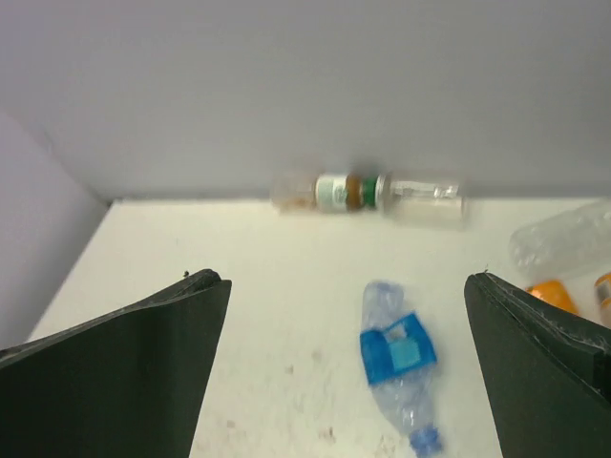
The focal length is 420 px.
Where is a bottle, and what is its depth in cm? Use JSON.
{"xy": [585, 234], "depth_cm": 50.4}
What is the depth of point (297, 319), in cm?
56.4
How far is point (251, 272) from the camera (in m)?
0.629
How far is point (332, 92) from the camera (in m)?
0.527
